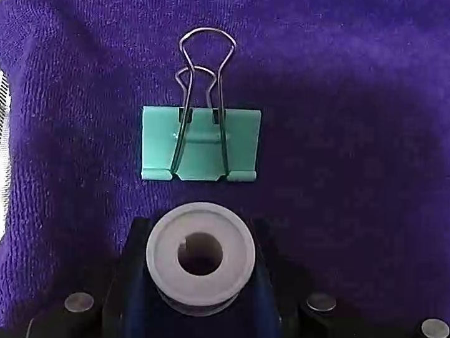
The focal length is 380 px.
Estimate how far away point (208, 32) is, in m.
0.16
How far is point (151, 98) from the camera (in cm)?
15.2
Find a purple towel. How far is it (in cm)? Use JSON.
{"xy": [407, 178], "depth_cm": 14.6}
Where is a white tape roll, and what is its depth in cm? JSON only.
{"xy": [198, 251], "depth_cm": 10.4}
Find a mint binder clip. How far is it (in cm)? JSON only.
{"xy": [212, 144], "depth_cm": 13.3}
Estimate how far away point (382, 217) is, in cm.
13.6
